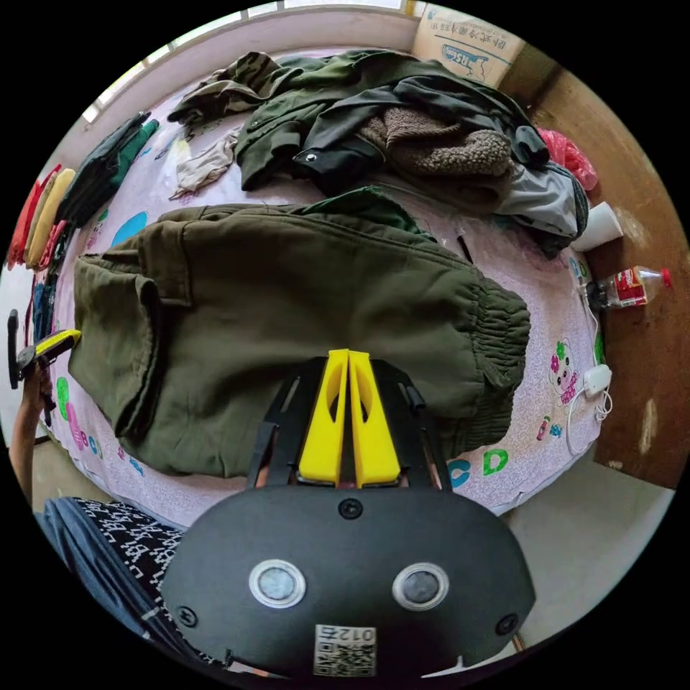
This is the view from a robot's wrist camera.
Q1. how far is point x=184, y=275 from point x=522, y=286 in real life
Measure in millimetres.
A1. Measured in 3D, the distance from point x=522, y=286 to point x=184, y=275 is 515 mm.

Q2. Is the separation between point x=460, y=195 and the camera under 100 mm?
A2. no

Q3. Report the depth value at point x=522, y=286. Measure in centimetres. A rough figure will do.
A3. From where the picture was taken, point x=522, y=286 is about 26 cm away.

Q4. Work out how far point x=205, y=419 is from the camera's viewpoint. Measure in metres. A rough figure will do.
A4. The z-distance from the camera to point x=205, y=419 is 0.21 m.

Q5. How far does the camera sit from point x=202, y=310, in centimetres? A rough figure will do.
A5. Point x=202, y=310 has a depth from the camera of 21 cm.

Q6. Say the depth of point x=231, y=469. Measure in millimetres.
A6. Point x=231, y=469 sits 192 mm from the camera.

